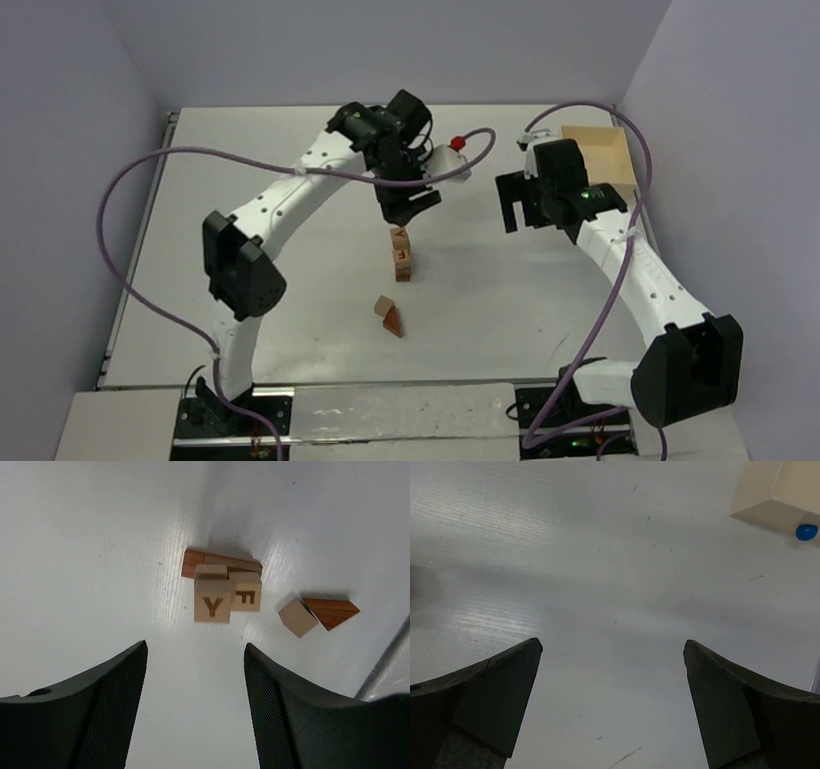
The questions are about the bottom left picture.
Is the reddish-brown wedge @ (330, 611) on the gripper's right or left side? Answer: I'd say right.
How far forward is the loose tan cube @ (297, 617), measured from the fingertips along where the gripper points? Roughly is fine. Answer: The loose tan cube @ (297, 617) is 4 inches ahead.
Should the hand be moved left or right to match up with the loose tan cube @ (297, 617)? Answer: For the loose tan cube @ (297, 617), it's right.
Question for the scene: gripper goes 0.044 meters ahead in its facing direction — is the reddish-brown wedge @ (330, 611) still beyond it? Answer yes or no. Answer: Yes
